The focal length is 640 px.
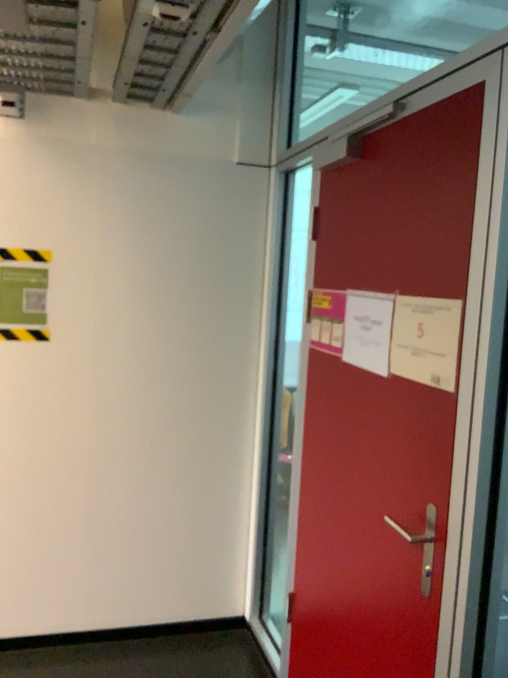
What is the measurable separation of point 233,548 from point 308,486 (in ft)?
2.84

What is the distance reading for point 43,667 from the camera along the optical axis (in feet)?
8.69

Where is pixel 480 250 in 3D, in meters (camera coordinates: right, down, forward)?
(0.48, -0.19, 1.35)

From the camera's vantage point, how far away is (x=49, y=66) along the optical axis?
2.10 metres

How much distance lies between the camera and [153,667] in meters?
2.69

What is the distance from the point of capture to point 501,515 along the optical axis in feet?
4.67

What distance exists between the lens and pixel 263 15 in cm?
269

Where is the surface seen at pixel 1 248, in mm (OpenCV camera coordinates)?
(-1008, -364, 2564)

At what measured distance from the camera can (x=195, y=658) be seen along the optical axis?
2.77 meters

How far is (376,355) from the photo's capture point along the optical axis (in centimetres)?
182

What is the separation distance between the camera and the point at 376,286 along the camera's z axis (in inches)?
71.9

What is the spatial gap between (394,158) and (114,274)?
1.38 meters

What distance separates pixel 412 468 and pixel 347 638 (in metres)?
0.67

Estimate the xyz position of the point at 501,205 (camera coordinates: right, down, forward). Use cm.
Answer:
(51, -27, 131)

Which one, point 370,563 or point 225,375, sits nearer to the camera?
point 370,563

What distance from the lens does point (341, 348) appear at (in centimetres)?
207

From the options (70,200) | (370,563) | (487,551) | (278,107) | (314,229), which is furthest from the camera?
(278,107)

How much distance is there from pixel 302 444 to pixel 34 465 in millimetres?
1145

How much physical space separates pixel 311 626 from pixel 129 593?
99 centimetres

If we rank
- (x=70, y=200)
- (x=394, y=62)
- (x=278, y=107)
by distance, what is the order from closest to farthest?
(x=70, y=200) → (x=278, y=107) → (x=394, y=62)

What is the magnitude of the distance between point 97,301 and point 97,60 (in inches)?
36.9

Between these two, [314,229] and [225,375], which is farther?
[225,375]

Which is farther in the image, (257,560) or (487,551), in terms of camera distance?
(257,560)
